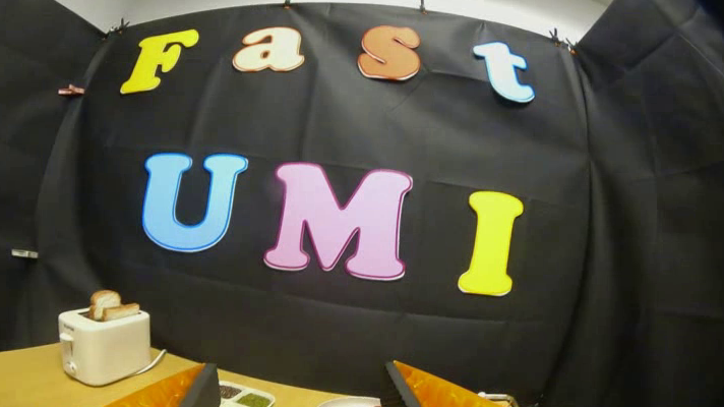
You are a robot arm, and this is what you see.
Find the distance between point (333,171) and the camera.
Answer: Along the camera's viewing axis, point (333,171) is 84.4 cm out.
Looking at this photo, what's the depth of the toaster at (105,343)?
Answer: Looking through the camera, the toaster at (105,343) is about 43.7 cm away.
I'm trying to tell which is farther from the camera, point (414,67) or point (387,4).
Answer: Of the two, point (414,67) and point (387,4), the farther is point (387,4).
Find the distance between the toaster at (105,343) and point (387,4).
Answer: The direct distance between the toaster at (105,343) and point (387,4) works out to 151.1 cm.
